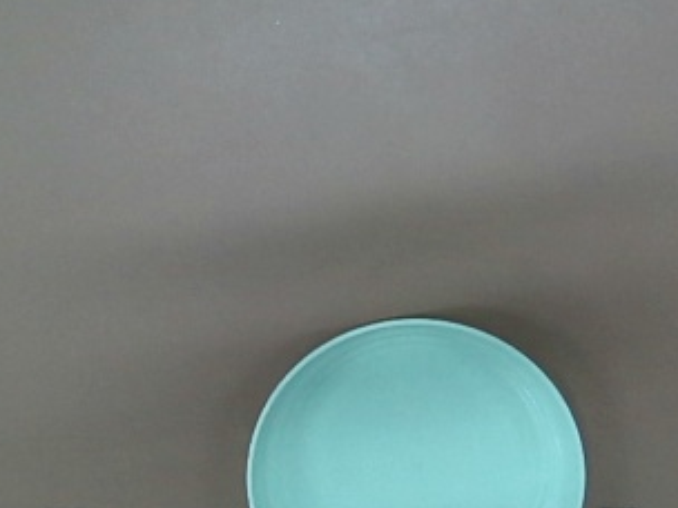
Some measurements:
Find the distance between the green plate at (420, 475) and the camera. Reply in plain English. From where the picture was taken, the green plate at (420, 475) is about 0.532 metres away.
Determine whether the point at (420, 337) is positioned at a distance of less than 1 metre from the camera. yes
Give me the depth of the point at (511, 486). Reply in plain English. As far as I can tell, the point at (511, 486) is 0.527 metres from the camera.
